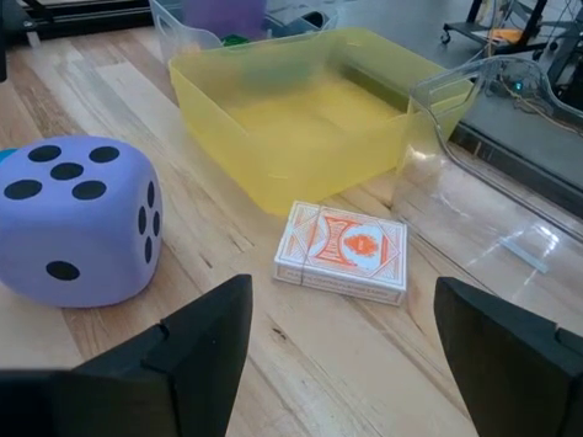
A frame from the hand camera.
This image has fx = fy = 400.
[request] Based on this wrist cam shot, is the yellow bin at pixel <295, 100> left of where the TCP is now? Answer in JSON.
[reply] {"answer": true}
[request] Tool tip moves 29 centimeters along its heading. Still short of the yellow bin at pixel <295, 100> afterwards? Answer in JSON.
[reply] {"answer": true}
